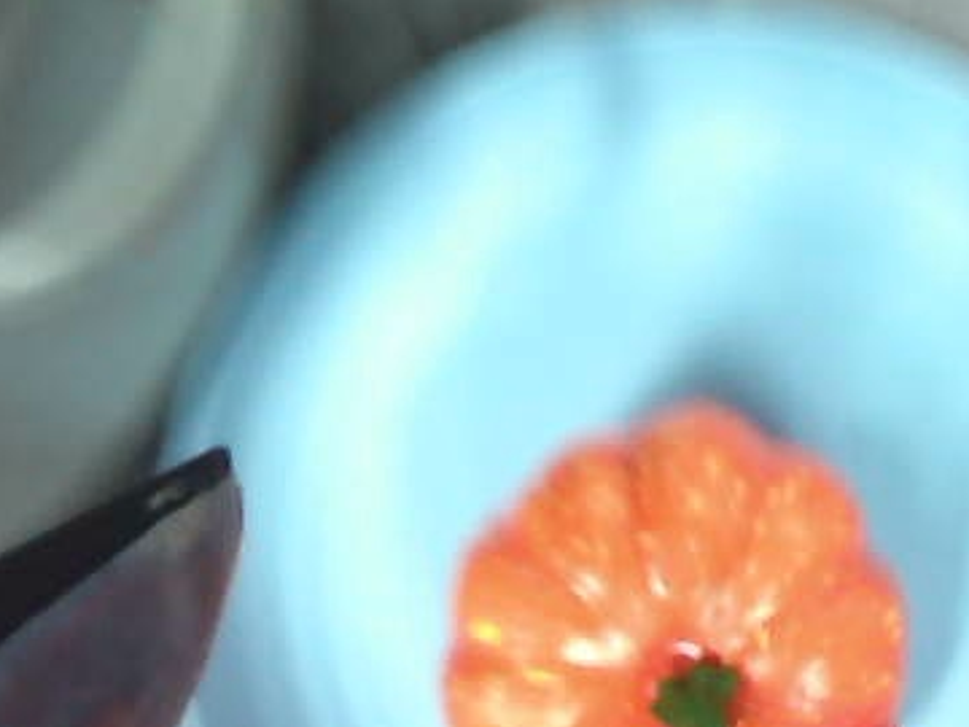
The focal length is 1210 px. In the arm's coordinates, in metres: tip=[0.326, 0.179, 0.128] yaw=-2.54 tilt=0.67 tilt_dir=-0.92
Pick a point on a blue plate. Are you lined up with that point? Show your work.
Blue plate: pixel (776, 208)
Spot straight below the gripper: (662, 521)
Offset right in the image: about 0.023 m
Offset up in the image: about 0.068 m
Image right, in the arm's axes = (cos(yaw), sin(yaw)) = (cos(-2.54), sin(-2.54)) = (-0.824, -0.566)
Image up, in the arm's axes = (-sin(yaw), cos(yaw)) = (0.566, -0.824)
Move = offset right * image right + offset up * image up = 0.023 * (-0.824, -0.566) + 0.068 * (0.566, -0.824) = (0.020, -0.069) m
Goal = tip + move = (0.326, 0.179) + (0.020, -0.069) = (0.346, 0.110) m
Distance to move = sqrt(0.020^2 + (-0.069)^2) = 0.072 m
Lined up (within 0.02 m)? 0.072 >= 0.02, so no
